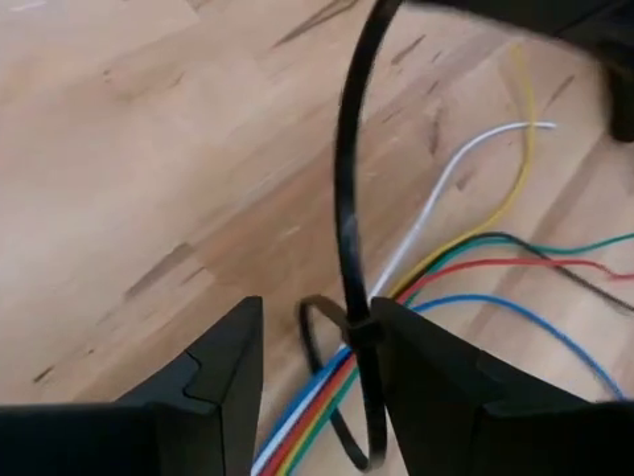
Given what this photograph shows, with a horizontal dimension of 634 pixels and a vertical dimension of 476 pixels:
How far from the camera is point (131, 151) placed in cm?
14.6

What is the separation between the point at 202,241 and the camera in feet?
0.493

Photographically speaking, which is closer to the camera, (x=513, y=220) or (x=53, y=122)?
(x=53, y=122)

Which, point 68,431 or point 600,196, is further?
point 600,196

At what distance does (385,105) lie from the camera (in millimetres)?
213

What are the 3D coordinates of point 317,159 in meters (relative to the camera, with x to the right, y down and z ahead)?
(0.000, -0.034, 0.184)

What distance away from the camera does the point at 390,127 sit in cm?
21.0

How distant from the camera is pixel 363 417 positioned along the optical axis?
0.532 ft

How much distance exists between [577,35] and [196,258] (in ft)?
0.393

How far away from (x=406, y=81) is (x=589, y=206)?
0.142m

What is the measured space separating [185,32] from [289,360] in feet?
0.446

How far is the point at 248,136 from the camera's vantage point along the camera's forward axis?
171 mm

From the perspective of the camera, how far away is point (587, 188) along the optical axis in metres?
0.277

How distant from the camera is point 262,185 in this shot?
16.8 centimetres

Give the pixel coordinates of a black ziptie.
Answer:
(349, 198)

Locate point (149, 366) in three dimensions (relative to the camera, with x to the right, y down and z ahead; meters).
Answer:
(-0.053, 0.041, 0.131)

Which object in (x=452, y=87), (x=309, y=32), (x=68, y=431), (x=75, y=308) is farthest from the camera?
(x=452, y=87)

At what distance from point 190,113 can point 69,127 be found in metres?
0.044
